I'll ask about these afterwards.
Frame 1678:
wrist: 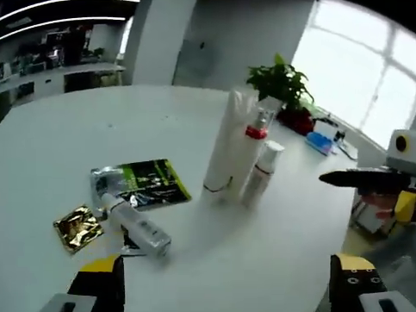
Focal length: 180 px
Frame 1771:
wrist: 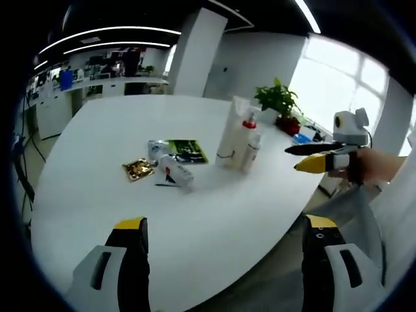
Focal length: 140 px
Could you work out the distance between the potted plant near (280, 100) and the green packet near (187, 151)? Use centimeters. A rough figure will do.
The distance is about 83 centimeters.
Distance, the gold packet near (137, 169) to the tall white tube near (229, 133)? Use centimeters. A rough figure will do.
Roughly 23 centimeters.
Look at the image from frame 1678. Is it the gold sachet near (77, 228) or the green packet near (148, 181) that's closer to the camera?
That would be the gold sachet.
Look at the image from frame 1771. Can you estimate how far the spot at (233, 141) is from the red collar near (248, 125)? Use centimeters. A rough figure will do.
Somewhere around 6 centimeters.
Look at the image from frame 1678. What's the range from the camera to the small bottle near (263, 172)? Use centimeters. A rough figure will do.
26 centimeters.
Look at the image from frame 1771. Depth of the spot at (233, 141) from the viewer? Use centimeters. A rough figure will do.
It's roughly 34 centimeters from the lens.
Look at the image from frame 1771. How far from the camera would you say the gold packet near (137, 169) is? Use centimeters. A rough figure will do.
Roughly 27 centimeters.
